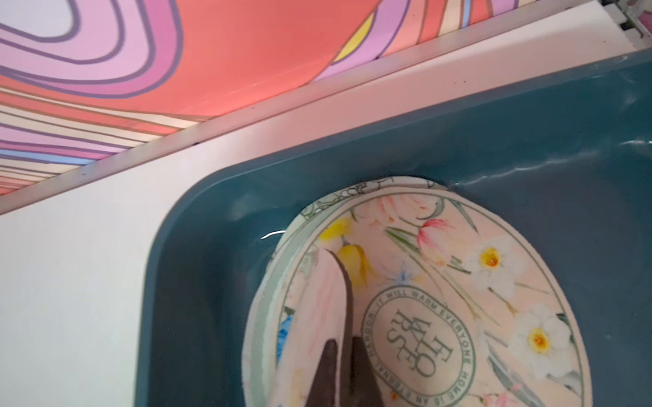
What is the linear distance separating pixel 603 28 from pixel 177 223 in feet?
1.14

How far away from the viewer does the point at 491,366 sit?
148 millimetres

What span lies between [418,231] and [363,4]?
0.18 m

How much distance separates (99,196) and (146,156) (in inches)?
2.02

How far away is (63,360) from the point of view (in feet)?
0.82

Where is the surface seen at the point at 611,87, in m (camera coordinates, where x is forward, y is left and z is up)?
(0.150, -0.158, 0.060)

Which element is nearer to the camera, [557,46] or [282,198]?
[282,198]

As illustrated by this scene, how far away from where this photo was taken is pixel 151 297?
6.61 inches

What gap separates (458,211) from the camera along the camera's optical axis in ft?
0.56

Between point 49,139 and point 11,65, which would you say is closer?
point 11,65

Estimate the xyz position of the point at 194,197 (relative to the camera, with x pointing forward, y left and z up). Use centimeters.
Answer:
(18.0, 7.5, 0.4)

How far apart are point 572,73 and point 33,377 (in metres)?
0.41

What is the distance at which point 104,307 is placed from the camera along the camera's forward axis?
0.840 ft

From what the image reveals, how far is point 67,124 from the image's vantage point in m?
0.29

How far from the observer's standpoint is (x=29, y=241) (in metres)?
0.30

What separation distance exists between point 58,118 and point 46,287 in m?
0.14

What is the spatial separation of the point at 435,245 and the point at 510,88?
0.09 metres

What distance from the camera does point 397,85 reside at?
0.25m

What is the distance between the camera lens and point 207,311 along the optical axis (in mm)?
205

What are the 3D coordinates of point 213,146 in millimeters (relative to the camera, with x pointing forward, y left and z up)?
(280, 102, 49)

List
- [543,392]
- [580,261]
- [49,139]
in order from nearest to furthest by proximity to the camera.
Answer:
[543,392] → [580,261] → [49,139]

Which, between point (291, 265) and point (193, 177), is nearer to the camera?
point (291, 265)

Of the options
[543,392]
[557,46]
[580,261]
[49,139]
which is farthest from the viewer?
[49,139]
